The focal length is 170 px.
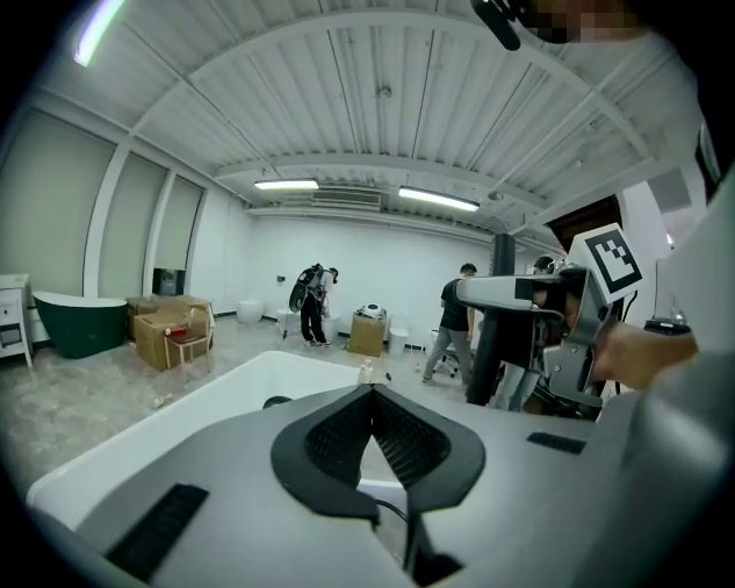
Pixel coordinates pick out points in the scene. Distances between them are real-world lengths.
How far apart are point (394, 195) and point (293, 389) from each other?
3.42 m

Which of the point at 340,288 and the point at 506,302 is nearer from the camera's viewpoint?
the point at 506,302

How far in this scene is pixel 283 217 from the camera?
152.22 inches

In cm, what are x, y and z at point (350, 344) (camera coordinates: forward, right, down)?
(297.0, -30.4, 87.8)

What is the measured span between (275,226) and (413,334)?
162.96 inches

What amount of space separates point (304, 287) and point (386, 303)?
1.77 meters

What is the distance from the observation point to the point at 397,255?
145.31 inches

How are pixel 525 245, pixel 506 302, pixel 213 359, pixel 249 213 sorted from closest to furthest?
pixel 506 302
pixel 213 359
pixel 525 245
pixel 249 213

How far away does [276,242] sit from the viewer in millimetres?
3891

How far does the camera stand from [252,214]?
11.863 ft

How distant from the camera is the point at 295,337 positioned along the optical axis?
125.84 inches

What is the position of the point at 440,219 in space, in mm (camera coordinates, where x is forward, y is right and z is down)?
(3643, 1646, -1703)

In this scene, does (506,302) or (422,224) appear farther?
(422,224)

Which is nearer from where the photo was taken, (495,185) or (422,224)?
(495,185)

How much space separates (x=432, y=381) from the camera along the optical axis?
7.512 ft

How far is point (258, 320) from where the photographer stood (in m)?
3.61

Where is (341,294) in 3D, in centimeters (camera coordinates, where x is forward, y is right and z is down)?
(379.3, -55.6, 1.2)

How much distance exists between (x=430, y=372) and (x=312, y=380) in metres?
1.77

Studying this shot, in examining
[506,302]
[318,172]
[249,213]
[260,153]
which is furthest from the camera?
[249,213]

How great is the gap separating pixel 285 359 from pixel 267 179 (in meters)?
3.28

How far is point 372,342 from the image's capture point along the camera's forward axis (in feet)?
9.65

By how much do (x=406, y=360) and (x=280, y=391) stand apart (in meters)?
2.38

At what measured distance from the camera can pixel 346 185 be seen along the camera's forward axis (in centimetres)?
286.8
